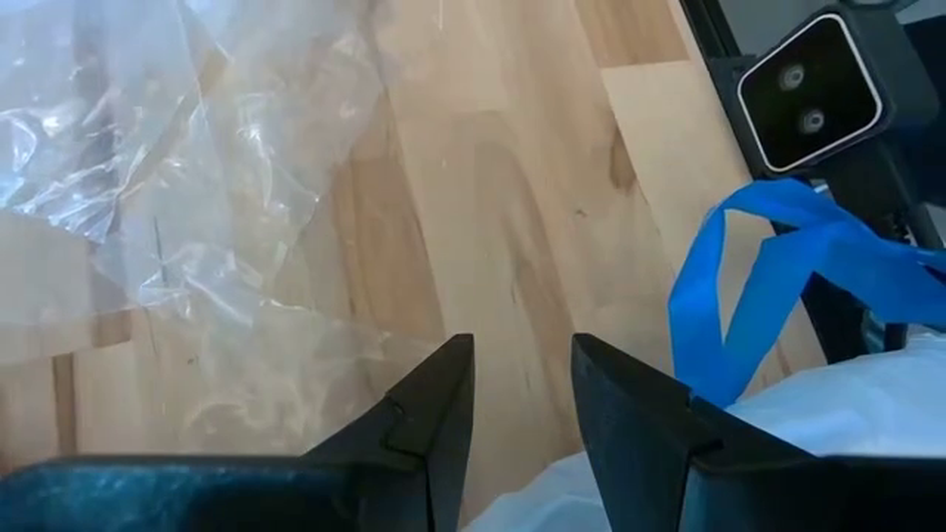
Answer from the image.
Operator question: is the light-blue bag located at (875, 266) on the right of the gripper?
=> Yep
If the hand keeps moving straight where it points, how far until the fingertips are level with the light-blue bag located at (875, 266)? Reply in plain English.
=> 4.8 cm along the approach axis.
